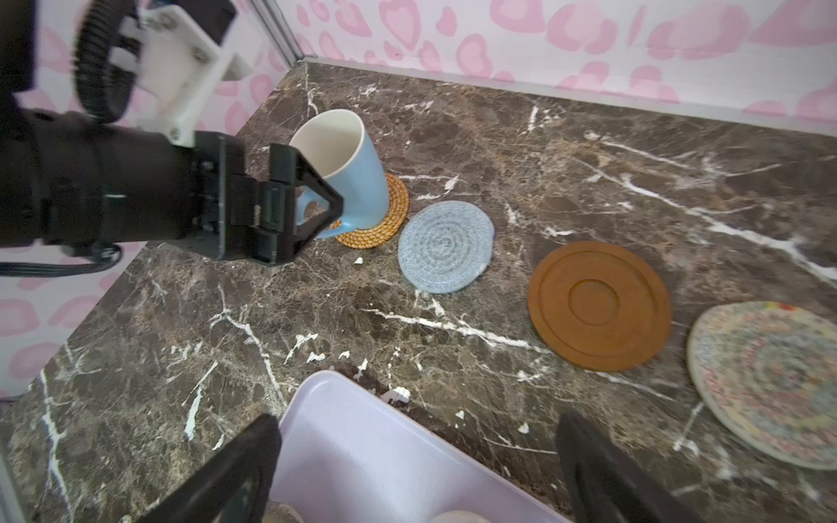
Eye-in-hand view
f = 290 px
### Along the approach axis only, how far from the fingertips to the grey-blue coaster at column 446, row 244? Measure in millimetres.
233mm along the approach axis.

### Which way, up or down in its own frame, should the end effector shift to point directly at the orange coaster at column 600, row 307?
To aim directly at the orange coaster at column 600, row 307, the end effector must shift, in its own frame, down.

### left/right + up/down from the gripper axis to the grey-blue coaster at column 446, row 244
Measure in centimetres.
It's 3.7cm right and 4.3cm down.

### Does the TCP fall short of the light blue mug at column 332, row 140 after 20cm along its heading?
yes

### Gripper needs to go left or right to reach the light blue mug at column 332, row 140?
From what I can see, left.

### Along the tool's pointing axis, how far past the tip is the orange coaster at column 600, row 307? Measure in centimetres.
Something like 14.7cm.

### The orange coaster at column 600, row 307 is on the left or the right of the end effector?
Confirmed: right.

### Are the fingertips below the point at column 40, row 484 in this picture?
No.

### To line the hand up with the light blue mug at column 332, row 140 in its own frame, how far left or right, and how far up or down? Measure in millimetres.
It's 85mm left and 53mm up in the gripper's frame.

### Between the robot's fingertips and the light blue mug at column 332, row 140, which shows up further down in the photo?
In the photo, the robot's fingertips appear further down.

